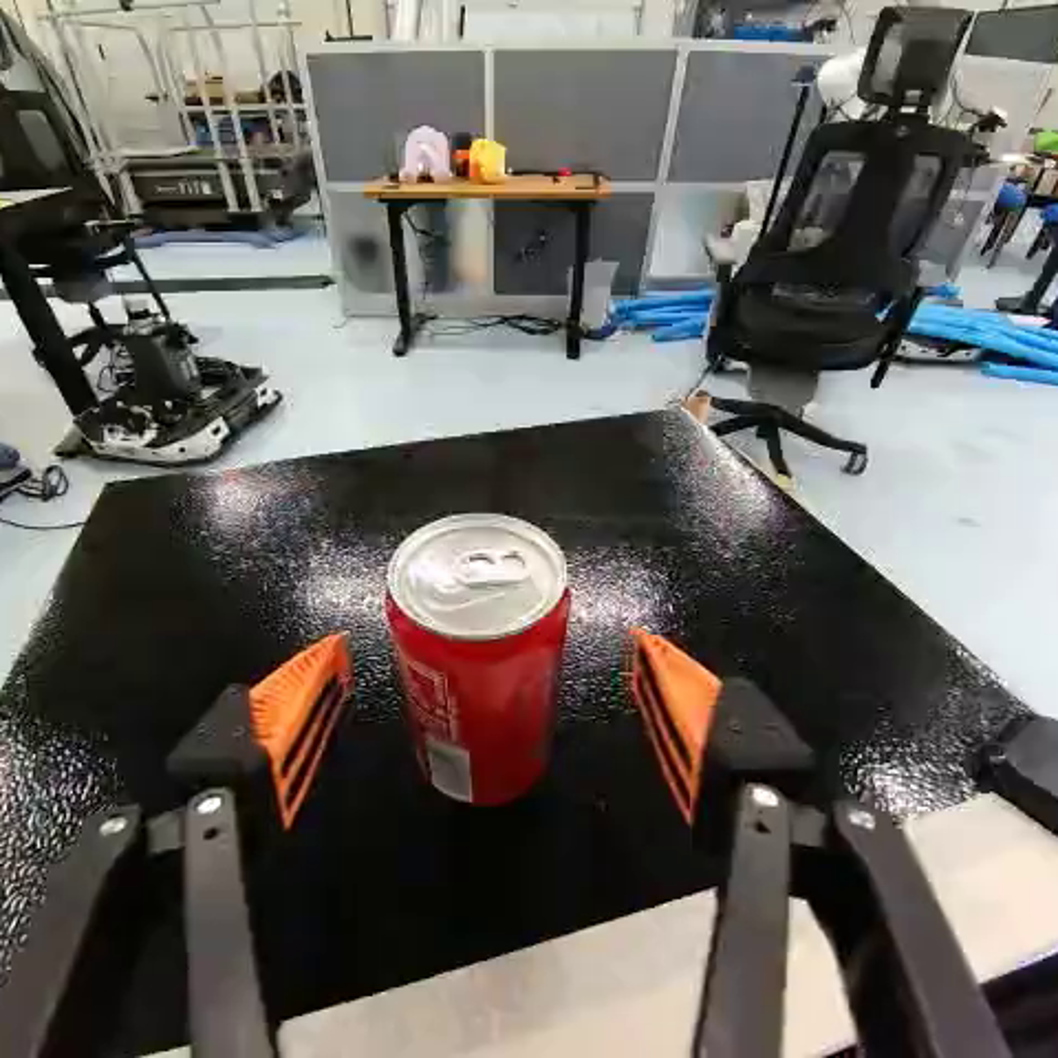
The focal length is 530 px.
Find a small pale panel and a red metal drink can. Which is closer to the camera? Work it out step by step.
Small pale panel: at (450, 768), depth ≈ 18.6 cm
Red metal drink can: at (512, 686), depth ≈ 15.7 cm
Compare the depths: 15.7 < 18.6
Closer to the camera: red metal drink can
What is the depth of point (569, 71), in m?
2.216
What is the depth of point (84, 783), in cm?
21.3
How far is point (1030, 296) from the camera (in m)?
2.783
